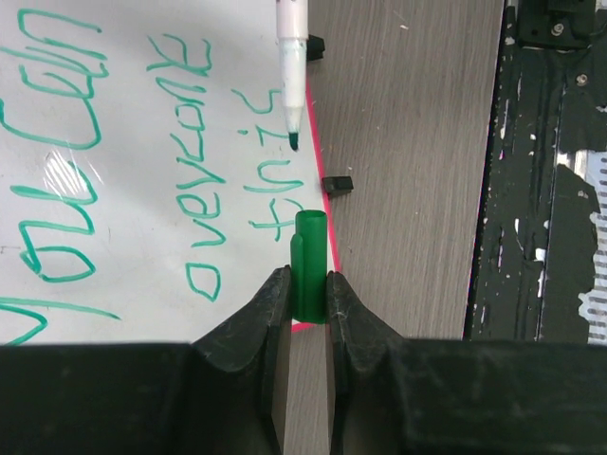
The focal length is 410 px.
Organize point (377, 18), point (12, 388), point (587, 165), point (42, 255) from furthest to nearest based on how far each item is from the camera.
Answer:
point (377, 18)
point (587, 165)
point (42, 255)
point (12, 388)

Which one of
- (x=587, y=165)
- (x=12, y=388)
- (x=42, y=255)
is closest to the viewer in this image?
(x=12, y=388)

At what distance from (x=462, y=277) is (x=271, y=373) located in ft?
1.125

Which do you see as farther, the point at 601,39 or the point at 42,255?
the point at 601,39

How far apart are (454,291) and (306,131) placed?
20.3 centimetres

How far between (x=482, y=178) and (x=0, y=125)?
37.6 cm

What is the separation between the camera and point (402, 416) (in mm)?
35

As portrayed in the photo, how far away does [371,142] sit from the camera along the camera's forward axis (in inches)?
15.97

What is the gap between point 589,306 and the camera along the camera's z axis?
365 millimetres

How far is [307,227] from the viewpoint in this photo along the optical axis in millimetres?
135

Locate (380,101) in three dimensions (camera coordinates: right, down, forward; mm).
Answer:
(78, -126, 410)

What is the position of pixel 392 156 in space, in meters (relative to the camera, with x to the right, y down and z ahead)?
(0.087, -0.070, 0.402)

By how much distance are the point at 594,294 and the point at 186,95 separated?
0.391 meters

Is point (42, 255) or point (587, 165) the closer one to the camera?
point (42, 255)

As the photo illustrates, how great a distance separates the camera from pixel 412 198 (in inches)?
15.56

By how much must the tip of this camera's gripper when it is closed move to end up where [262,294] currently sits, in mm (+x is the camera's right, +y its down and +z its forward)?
(-13, 0, -33)

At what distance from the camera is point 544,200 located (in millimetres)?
382

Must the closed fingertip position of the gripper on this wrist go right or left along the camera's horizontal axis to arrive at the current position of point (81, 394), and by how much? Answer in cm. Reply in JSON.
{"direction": "left", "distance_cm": 1.8}

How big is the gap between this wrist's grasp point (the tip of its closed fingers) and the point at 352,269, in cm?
24.8

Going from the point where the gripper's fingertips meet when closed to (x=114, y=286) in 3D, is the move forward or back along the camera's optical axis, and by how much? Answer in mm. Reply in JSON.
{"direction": "forward", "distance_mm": 93}

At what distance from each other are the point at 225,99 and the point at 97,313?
18.1cm

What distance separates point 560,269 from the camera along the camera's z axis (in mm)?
371

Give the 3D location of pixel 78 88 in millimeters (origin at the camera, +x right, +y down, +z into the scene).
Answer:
(-136, -84, 249)

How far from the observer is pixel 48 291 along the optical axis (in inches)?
8.67

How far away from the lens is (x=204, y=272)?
0.283 meters

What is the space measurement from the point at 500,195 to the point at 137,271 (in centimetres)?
32.5

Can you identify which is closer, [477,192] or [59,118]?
[59,118]
